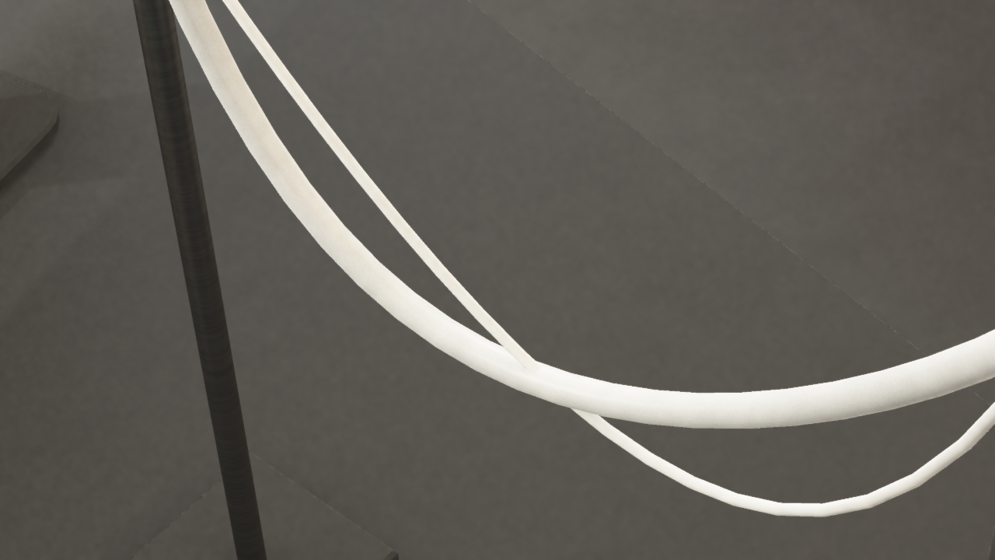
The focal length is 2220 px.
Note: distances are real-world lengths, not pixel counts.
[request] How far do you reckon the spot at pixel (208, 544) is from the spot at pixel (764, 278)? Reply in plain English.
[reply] Around 32.1cm.
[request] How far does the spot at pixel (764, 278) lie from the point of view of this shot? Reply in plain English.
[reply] Looks like 114.1cm.
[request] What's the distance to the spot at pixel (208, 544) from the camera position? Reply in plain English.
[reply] 101.7cm or so.
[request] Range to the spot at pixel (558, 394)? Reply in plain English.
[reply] 73.1cm from the camera.
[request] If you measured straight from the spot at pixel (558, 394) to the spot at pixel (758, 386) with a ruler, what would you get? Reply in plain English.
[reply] Approximately 37.7cm.
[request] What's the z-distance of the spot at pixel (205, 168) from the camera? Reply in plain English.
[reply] The spot at pixel (205, 168) sits about 120.6cm away.
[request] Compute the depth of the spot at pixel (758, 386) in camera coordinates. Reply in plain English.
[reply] Around 109.2cm.
